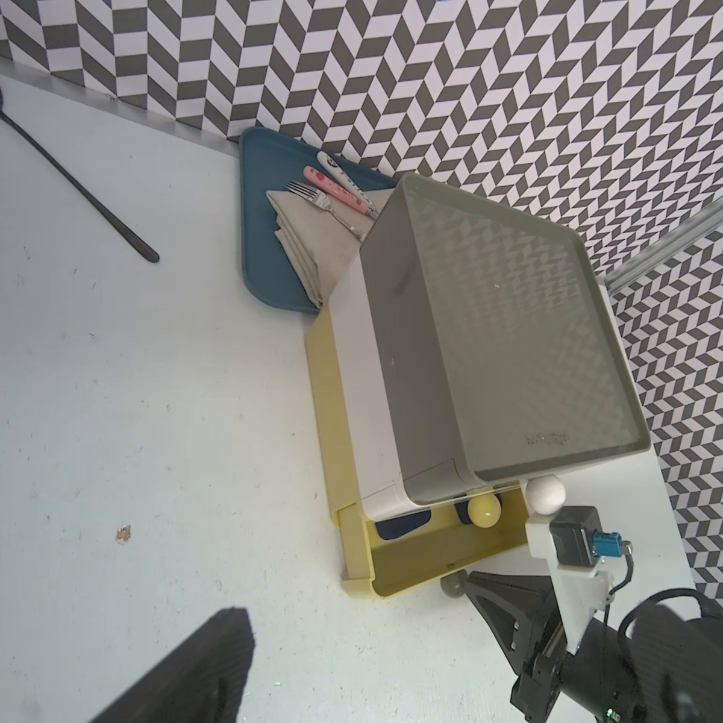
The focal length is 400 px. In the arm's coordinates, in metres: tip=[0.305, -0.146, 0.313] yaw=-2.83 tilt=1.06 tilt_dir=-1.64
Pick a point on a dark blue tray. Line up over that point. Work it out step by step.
Dark blue tray: pixel (266, 250)
Going straight down, the gripper lands at: (215, 611)
Offset right in the image ≈ -0.022 m (measured parallel to the ground, though from here the point appears right of the landing spot)
Offset up in the image ≈ 0.321 m
Image right, in the arm's axes = (cos(yaw), sin(yaw)) = (cos(-2.83), sin(-2.83)) = (-0.952, -0.307)
Image up, in the arm's axes = (-sin(yaw), cos(yaw)) = (0.307, -0.952)
Move = offset right × image right + offset up × image up = -0.022 × (-0.952, -0.307) + 0.321 × (0.307, -0.952) = (0.119, -0.299) m
Target = tip + move = (0.305, -0.146) + (0.119, -0.299) = (0.424, -0.445) m
Distance to move = √(0.119² + (-0.299)²) = 0.322 m
Already lined up (within 0.02 m)? 0.322 ≥ 0.02, so no
